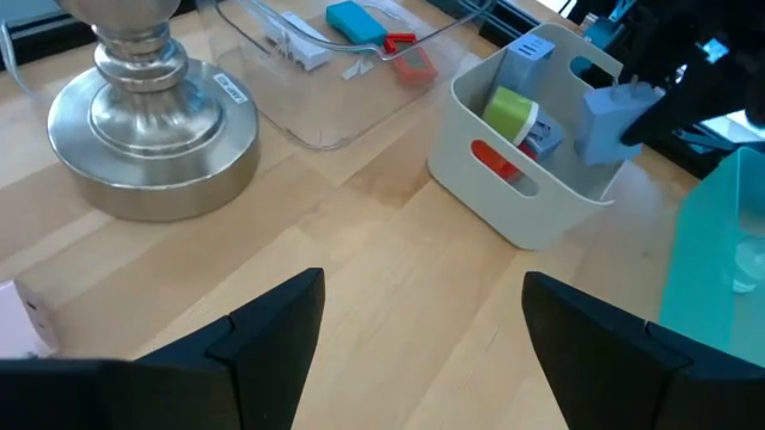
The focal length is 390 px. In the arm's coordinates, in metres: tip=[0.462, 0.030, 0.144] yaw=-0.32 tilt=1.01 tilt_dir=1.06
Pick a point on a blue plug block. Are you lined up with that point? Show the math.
Blue plug block: pixel (349, 18)
Spot straight below the gripper: (334, 395)
Offset right in the picture ≈ -0.018 m (as if seen from straight overhead; perspective puts the point's pixel right of the landing spot)
Offset up in the picture ≈ 0.354 m
Picture right, in the arm's axes = (cos(yaw), sin(yaw)) = (cos(-0.32), sin(-0.32)) = (0.949, -0.315)
Picture up, in the arm's axes = (-sin(yaw), cos(yaw)) = (0.315, 0.949)
Move = offset right * picture right + offset up * picture up = -0.018 * (0.949, -0.315) + 0.354 * (0.315, 0.949) = (0.094, 0.342) m
Target = tip + move = (0.462, 0.030) + (0.094, 0.342) = (0.556, 0.372) m
Distance to move = sqrt(0.094^2 + 0.342^2) = 0.355 m
Lined up (within 0.02 m)? 0.355 >= 0.02, so no
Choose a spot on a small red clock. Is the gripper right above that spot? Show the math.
Small red clock: pixel (415, 71)
Spot straight below the gripper: (334, 395)
Offset right in the picture ≈ 0.041 m
Offset up in the picture ≈ 0.254 m
Picture right, in the arm's axes = (cos(yaw), sin(yaw)) = (cos(-0.32), sin(-0.32)) = (0.949, -0.315)
Picture up, in the arm's axes = (-sin(yaw), cos(yaw)) = (0.315, 0.949)
Move = offset right * picture right + offset up * picture up = 0.041 * (0.949, -0.315) + 0.254 * (0.315, 0.949) = (0.119, 0.228) m
Target = tip + move = (0.462, 0.030) + (0.119, 0.228) = (0.581, 0.258) m
Distance to move = sqrt(0.119^2 + 0.228^2) = 0.257 m
Lined up (within 0.02 m)? 0.257 >= 0.02, so no
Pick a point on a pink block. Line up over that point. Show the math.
Pink block: pixel (28, 339)
Spot straight below the gripper: (334, 395)
Offset right in the picture ≈ -0.151 m
Offset up in the picture ≈ 0.012 m
Picture right, in the arm's axes = (cos(yaw), sin(yaw)) = (cos(-0.32), sin(-0.32)) = (0.949, -0.315)
Picture up, in the arm's axes = (-sin(yaw), cos(yaw)) = (0.315, 0.949)
Move = offset right * picture right + offset up * picture up = -0.151 * (0.949, -0.315) + 0.012 * (0.315, 0.949) = (-0.140, 0.059) m
Target = tip + move = (0.462, 0.030) + (-0.140, 0.059) = (0.322, 0.089) m
Distance to move = sqrt((-0.140)^2 + 0.059^2) = 0.152 m
Lined up already (within 0.02 m)? 0.152 >= 0.02, so no
